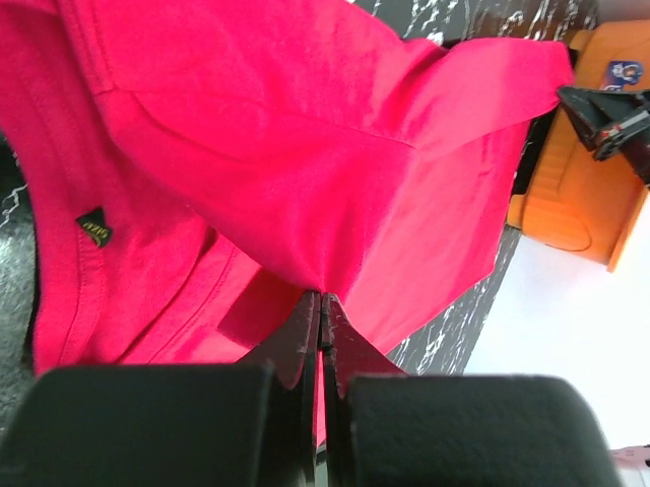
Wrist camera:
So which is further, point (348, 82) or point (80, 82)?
point (348, 82)
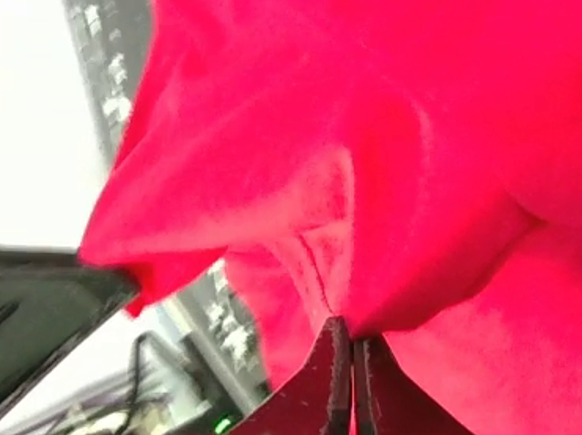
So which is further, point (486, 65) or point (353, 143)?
point (353, 143)
